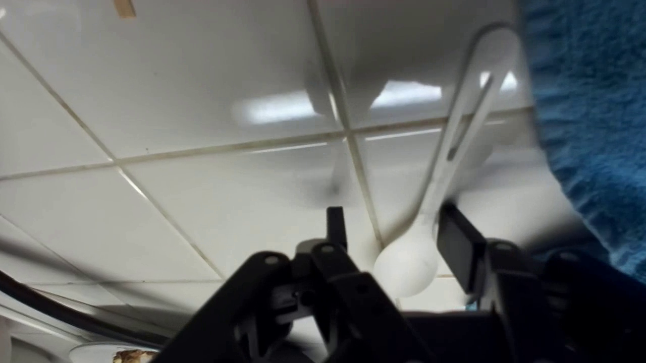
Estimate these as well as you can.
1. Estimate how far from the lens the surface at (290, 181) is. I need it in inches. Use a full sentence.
Looking through the camera, the surface at (290, 181) is about 6.5 in away.
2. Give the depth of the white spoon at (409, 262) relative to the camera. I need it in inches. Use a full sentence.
Along the camera's viewing axis, the white spoon at (409, 262) is 8.0 in out.
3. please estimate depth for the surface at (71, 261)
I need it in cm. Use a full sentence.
The estimated depth of the surface at (71, 261) from the camera is 26.0 cm.
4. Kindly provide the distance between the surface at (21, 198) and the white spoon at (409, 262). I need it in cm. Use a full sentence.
The direct distance between the surface at (21, 198) and the white spoon at (409, 262) works out to 21.8 cm.
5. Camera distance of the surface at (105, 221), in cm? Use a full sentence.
The surface at (105, 221) lies at roughly 21.2 cm from the camera.
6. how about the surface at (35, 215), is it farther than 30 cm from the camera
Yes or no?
No.
